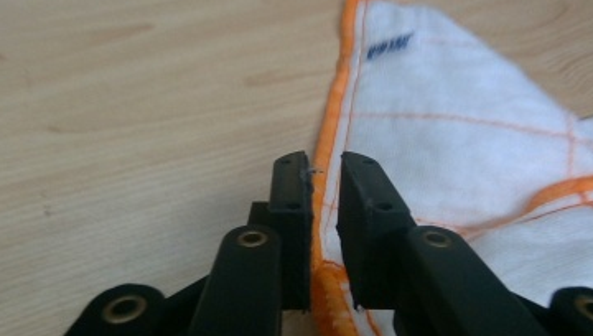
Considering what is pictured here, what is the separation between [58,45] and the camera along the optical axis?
0.180 m

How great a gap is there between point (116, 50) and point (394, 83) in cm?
14.3

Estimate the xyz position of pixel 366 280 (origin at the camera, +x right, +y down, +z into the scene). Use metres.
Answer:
(0.016, 0.025, 0.080)

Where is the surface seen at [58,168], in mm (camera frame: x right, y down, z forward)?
(-101, 0, 148)

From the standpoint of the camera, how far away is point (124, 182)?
0.149 meters

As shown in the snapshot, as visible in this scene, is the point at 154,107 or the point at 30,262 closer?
the point at 30,262

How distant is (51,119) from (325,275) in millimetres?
140

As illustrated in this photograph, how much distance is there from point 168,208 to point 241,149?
0.040m

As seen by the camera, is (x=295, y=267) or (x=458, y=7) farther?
(x=458, y=7)

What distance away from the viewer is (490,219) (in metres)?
0.150

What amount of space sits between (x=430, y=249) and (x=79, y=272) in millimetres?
125

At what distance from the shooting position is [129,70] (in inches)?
6.95

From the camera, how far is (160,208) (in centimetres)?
14.5

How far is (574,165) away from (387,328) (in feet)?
0.353

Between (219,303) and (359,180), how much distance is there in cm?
4.8

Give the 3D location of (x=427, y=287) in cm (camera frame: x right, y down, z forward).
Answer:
(2.2, 2.1, 6.1)

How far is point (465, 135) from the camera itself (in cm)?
16.6

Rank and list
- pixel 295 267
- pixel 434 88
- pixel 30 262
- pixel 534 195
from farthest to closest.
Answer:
pixel 434 88, pixel 534 195, pixel 30 262, pixel 295 267

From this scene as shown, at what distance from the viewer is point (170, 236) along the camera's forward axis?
0.140 meters

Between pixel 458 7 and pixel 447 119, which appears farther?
pixel 458 7

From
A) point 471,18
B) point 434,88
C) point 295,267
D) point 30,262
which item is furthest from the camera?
point 471,18

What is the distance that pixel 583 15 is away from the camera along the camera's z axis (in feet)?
0.751

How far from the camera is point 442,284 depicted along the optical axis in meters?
0.059
